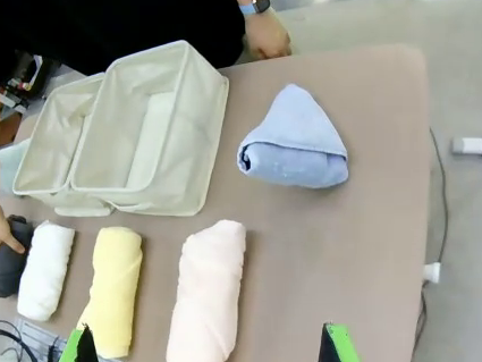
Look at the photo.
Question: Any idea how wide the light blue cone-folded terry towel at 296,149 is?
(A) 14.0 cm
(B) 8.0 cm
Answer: A

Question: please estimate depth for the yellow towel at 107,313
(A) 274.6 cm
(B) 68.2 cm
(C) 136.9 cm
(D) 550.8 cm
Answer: B

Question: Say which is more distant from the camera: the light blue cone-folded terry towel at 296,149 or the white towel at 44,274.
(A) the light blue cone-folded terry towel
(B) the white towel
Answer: B

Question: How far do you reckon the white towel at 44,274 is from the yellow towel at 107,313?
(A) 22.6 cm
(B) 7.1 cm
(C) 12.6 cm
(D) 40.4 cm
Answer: A

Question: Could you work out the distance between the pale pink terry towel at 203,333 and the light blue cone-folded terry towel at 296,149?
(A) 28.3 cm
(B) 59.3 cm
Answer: A

